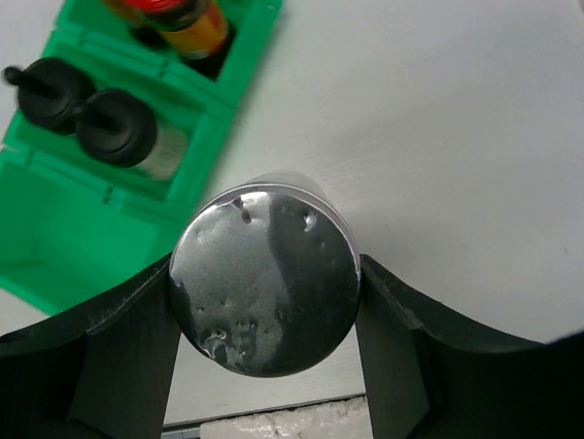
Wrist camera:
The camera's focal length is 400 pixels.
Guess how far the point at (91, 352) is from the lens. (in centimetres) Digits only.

7.6

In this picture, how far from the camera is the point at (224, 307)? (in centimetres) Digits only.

12.0

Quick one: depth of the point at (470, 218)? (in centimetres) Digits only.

37.8

